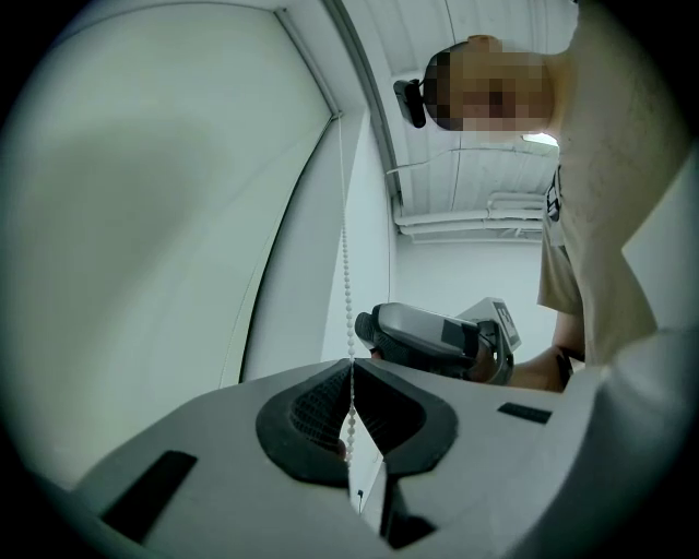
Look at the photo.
Find how much deeper pixel (312,224) is than pixel (452,329) in this image. Answer in a sentence.
It's 0.347 m deeper.

Which of pixel (227,340) and pixel (330,189) is the camera farther from? Answer in a sentence.
The more distant is pixel (330,189).

Is pixel (307,335) farther from the camera than pixel (366,333), or is it the other way around? Tell me briefly.
pixel (307,335)

Find the distance between pixel (305,254) and the camera. Answer in a sentence.
The depth is 0.431 m.

